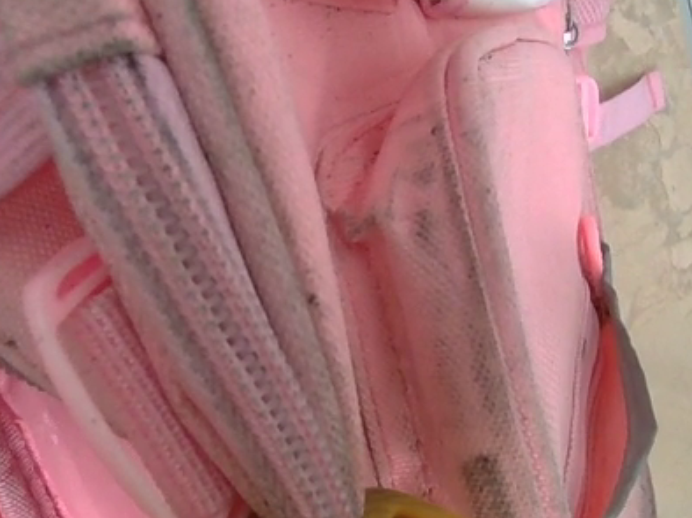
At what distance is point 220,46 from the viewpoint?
0.215ft

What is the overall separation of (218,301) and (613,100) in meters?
0.398

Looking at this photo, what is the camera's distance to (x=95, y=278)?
0.068 meters

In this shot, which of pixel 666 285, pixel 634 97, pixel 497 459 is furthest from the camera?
pixel 666 285

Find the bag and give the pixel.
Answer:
[476, 208]

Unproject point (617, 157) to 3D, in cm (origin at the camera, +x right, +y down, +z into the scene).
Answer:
(16.8, -6.3, 42.9)

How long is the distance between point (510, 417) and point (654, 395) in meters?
0.473

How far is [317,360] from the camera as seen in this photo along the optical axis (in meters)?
0.069

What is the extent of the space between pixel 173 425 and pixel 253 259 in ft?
0.061

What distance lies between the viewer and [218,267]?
64 mm

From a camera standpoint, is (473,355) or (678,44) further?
(678,44)

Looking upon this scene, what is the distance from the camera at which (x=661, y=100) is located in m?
0.450

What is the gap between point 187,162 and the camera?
0.206 ft

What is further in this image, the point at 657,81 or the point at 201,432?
the point at 657,81

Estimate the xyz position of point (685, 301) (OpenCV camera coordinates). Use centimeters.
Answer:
(25.9, 3.2, 52.4)

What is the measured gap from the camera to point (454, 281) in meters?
0.102

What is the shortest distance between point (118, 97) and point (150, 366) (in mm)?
26

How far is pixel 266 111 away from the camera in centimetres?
6.9
